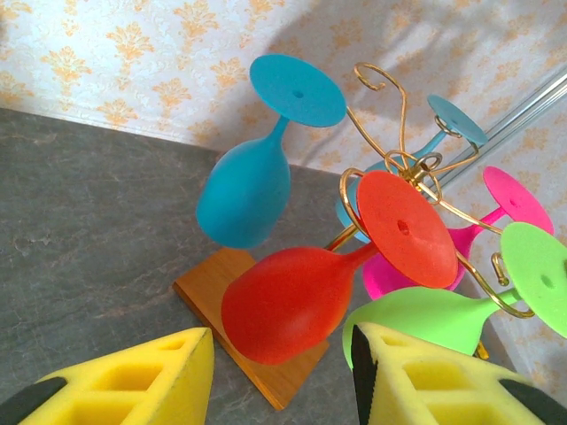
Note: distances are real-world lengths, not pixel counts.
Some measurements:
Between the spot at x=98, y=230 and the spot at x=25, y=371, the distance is 7.1 inches.
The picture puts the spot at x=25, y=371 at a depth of 13.7 inches.
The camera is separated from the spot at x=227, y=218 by 12.5 inches.
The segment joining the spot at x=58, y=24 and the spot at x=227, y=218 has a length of 13.9 inches.
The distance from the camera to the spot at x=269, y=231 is 13.7 inches.
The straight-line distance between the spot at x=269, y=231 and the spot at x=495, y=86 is 24.7 inches.
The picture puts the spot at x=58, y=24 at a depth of 17.0 inches.
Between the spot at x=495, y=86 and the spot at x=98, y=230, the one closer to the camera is the spot at x=98, y=230.
